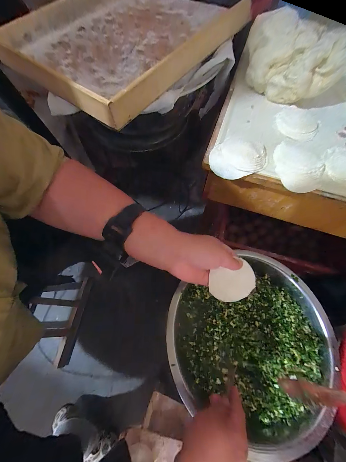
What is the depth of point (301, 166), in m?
0.293
